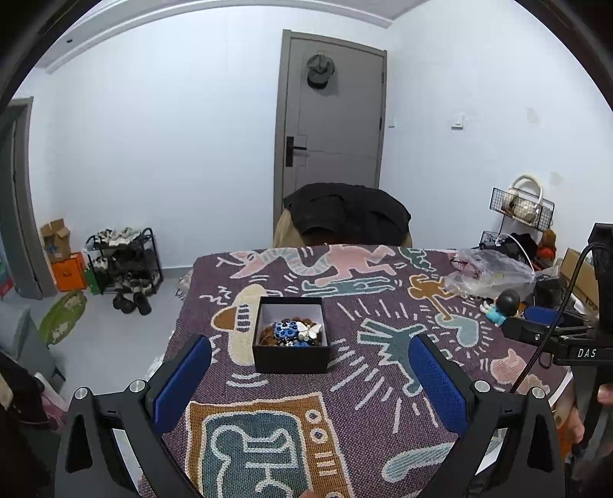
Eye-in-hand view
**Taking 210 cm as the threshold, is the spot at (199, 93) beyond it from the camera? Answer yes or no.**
No.

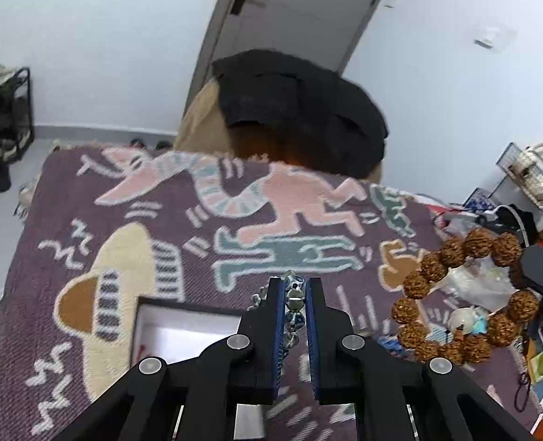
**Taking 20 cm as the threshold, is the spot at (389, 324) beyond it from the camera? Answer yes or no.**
Yes.

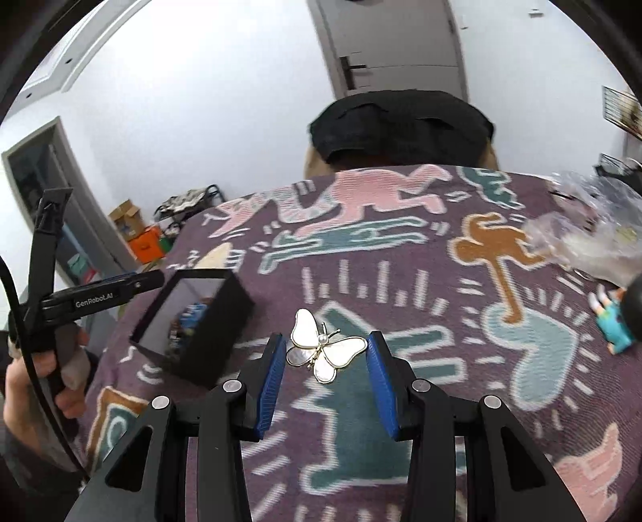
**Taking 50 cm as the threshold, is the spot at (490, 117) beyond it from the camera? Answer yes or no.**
Yes.

